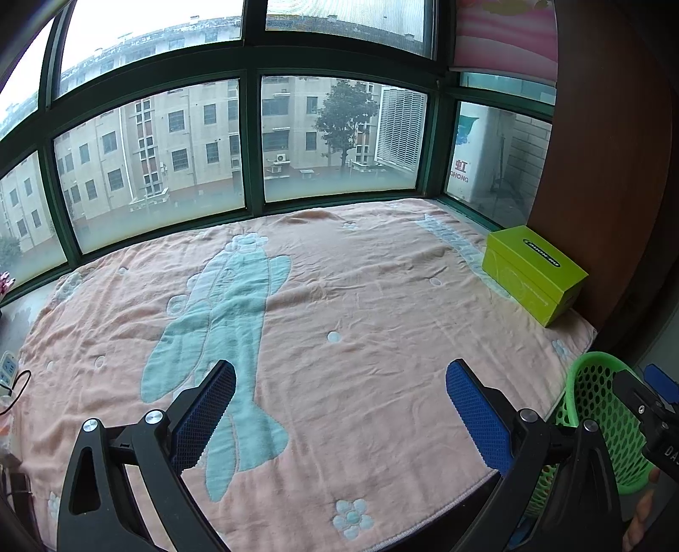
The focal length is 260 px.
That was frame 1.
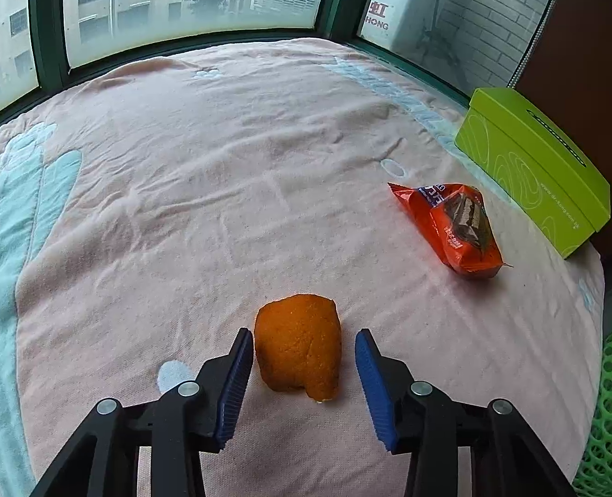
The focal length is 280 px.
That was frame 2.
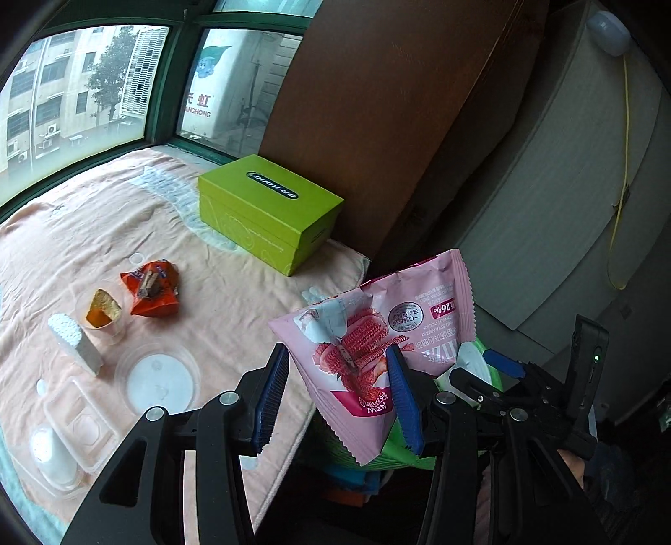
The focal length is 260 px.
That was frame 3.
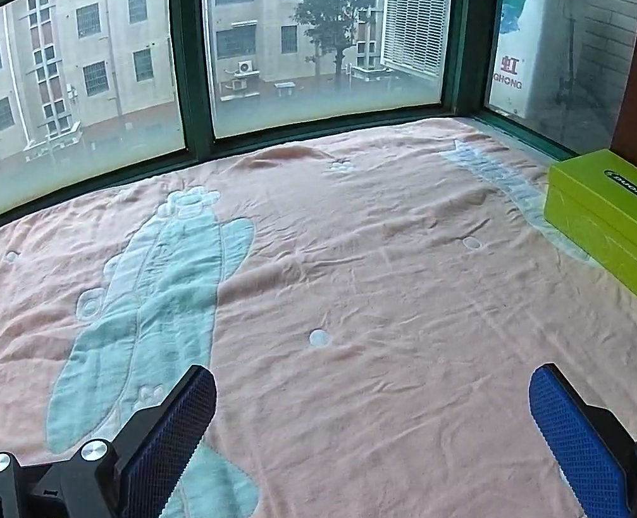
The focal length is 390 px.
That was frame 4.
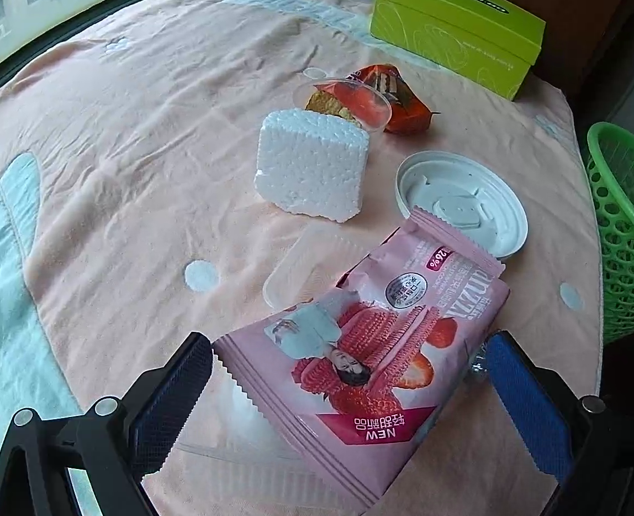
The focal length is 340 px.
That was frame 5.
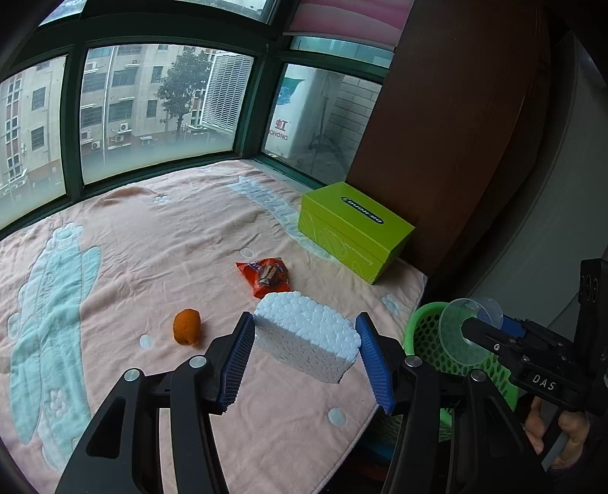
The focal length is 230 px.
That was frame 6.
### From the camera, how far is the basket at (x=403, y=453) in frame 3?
8.0 inches.

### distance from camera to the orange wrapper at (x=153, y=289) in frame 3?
9.6 inches.

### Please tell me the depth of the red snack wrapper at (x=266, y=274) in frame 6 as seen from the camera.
13.4 inches.

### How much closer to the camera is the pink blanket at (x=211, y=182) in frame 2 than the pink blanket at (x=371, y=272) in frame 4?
9.5 inches.

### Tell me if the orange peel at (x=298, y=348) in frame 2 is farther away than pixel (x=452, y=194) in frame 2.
No.

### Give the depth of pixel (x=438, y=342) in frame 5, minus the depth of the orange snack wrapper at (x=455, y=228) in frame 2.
-2.0 inches.

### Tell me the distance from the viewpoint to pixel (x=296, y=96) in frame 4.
29.4 inches.

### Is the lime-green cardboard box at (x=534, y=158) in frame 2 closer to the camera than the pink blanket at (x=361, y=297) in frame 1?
Yes.

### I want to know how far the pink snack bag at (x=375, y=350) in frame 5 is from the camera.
4.7 inches.

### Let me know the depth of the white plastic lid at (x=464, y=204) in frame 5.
8.9 inches.

